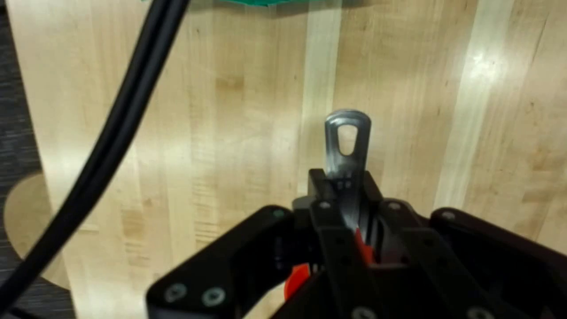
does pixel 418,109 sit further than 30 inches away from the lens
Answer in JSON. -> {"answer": false}
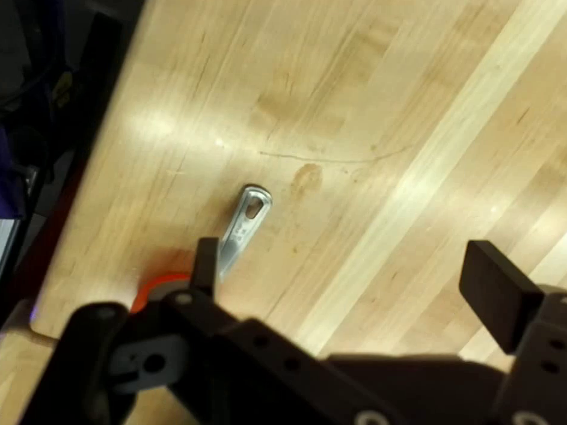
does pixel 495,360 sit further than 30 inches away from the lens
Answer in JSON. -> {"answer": false}
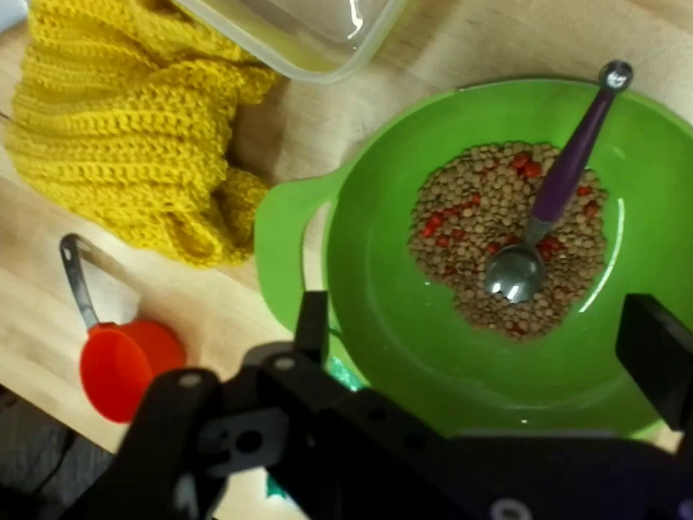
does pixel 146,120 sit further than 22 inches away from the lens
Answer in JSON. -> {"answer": false}
